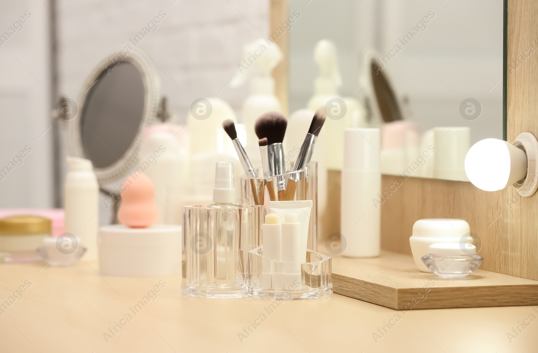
The estimated depth of the makeup brush at pixel (306, 150) from the camera is 82 centimeters.
From the viewpoint of this photo, the white cylindrical bottle at pixel (360, 194) is 94 centimeters away.
The depth of the white pump bottle at pixel (82, 204) is 100 centimeters.
Between the white lip balm stick at pixel (292, 251) and the white round container at pixel (139, 250), the one closer to the camera is the white lip balm stick.
The z-distance from the camera to the acrylic makeup organizer at pixel (241, 248) is 79 centimeters.
Looking through the camera, pixel (117, 73) is about 126 centimeters away.
From the lens, pixel (94, 126) is about 132 centimeters away.
